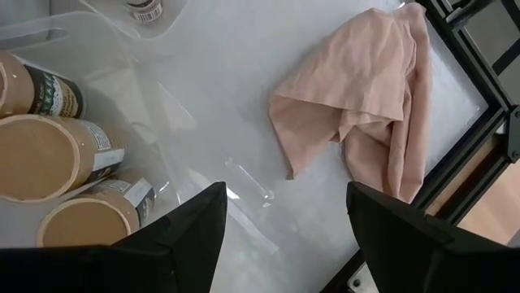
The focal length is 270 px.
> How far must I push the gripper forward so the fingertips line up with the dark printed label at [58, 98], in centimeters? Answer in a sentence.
In the pointing direction, the distance still to close between the jaws and the dark printed label at [58, 98] is 11.7 cm.
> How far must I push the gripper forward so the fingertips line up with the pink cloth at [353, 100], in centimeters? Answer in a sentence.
In the pointing direction, the distance still to close between the jaws and the pink cloth at [353, 100] is 18.0 cm.
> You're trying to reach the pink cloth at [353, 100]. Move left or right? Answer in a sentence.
The lateral correction needed for the pink cloth at [353, 100] is to the right.
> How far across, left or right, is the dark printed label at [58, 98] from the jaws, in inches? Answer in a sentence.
Taken left-right from the claw, the dark printed label at [58, 98] is located 7.0 in to the left.
